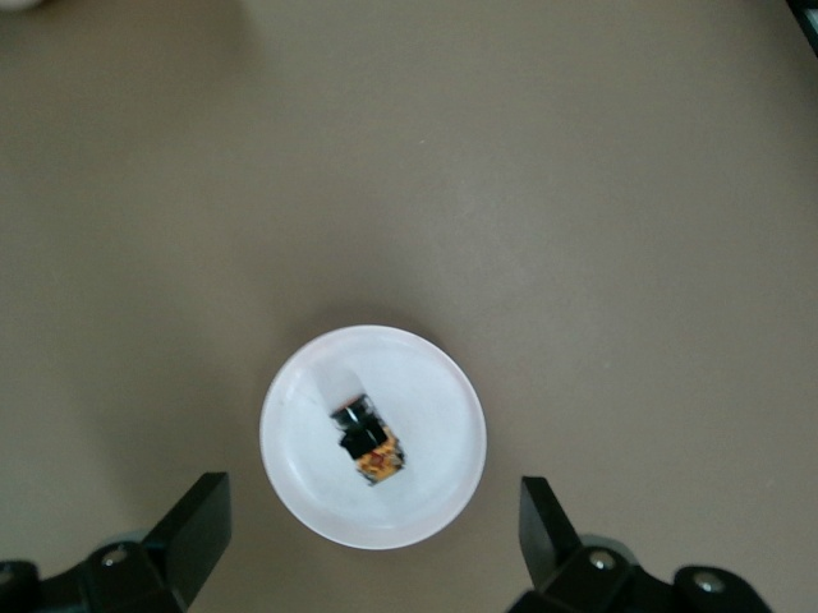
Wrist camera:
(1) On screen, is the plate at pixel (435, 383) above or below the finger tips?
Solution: The plate at pixel (435, 383) appears above the finger tips in the photo.
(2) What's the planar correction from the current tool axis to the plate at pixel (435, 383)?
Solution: Shift 3.2 centimetres right and 2.9 centimetres down.
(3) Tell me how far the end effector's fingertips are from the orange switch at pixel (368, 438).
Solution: Looks like 23.0 centimetres.
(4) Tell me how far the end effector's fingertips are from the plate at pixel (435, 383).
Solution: Looks like 24.2 centimetres.
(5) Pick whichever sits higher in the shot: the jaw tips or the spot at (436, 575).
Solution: In the shot, the jaw tips appear higher than the spot at (436, 575).
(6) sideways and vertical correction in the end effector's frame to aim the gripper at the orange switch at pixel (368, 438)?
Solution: You'd move 2.1 centimetres left and 6.8 centimetres down.
